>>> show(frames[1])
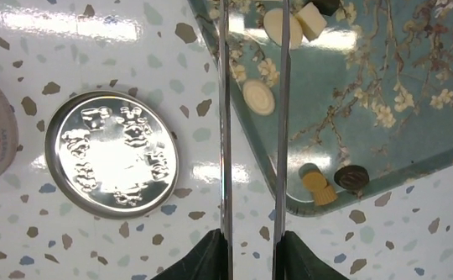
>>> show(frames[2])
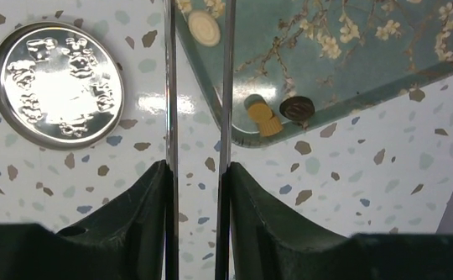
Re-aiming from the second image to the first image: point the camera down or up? up
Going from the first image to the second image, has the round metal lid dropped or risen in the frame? risen
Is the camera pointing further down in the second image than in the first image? yes
